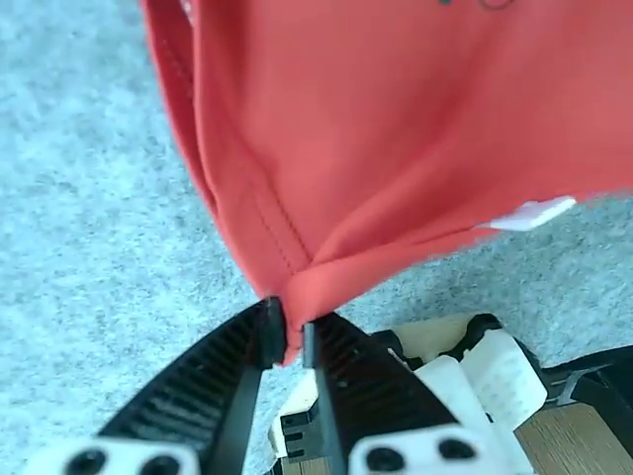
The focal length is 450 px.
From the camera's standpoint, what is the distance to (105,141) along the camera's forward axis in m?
0.128

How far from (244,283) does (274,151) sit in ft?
0.193

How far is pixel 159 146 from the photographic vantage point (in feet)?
0.430

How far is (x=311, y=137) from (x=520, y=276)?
120mm

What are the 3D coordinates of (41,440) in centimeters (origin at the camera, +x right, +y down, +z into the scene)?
(-11.8, 9.3, 20.1)

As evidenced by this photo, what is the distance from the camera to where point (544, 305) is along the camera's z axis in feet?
0.668

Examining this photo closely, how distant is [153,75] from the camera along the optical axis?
119mm

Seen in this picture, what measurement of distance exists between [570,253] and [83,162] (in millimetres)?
186

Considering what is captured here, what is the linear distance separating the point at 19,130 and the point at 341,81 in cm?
8.8

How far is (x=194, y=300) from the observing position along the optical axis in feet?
0.547

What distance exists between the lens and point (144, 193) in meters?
0.139

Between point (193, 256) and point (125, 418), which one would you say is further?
point (193, 256)

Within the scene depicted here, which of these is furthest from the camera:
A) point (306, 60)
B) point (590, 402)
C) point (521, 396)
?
point (590, 402)

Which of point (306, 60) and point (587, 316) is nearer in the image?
point (306, 60)

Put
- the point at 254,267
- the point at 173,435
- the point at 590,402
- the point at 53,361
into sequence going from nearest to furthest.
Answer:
the point at 173,435 → the point at 254,267 → the point at 53,361 → the point at 590,402

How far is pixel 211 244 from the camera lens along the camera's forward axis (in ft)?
0.507

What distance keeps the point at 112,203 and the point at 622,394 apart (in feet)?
0.835

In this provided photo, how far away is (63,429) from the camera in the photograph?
7.85 inches

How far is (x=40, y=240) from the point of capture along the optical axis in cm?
14.3

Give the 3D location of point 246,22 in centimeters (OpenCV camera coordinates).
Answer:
(-1.4, -5.0, 10.8)

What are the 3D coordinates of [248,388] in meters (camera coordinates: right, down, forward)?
(-0.013, 0.035, 0.104)

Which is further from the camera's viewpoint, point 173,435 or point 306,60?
point 306,60

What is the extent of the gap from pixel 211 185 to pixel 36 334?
0.316 feet
